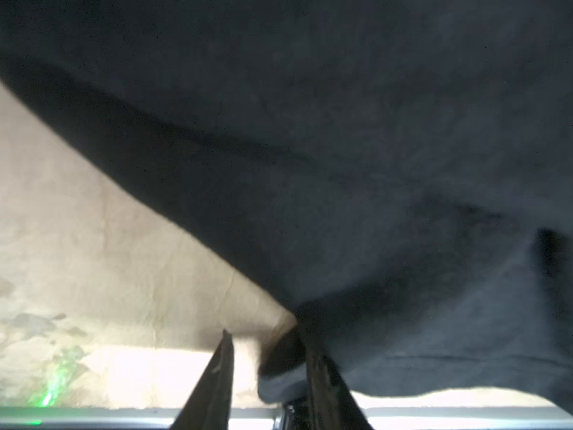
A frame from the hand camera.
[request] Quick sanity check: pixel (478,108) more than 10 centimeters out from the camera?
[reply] No.
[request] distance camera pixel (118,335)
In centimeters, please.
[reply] 8.6 centimeters.
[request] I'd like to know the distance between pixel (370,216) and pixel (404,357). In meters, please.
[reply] 0.070 meters.
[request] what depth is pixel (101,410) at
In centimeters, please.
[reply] 11.0 centimeters.
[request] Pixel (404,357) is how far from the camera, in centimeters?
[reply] 10.4 centimeters.
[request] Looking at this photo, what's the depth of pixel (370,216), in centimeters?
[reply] 6.8 centimeters.
